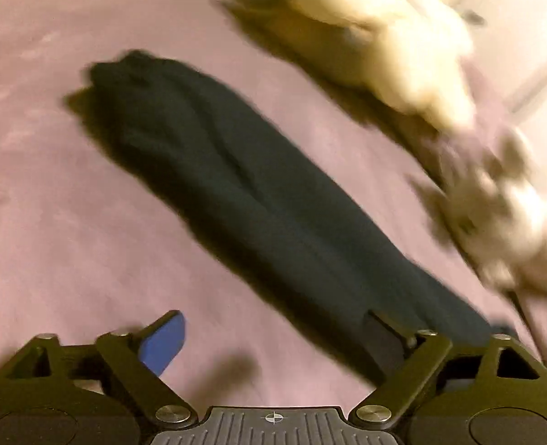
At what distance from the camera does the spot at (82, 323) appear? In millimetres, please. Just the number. 145
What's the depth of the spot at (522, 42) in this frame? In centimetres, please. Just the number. 143.6
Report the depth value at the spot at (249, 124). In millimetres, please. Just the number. 250
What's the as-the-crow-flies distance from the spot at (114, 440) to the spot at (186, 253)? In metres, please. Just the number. 0.162
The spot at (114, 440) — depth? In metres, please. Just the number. 0.048
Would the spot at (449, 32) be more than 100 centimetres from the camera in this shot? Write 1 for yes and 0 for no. 0
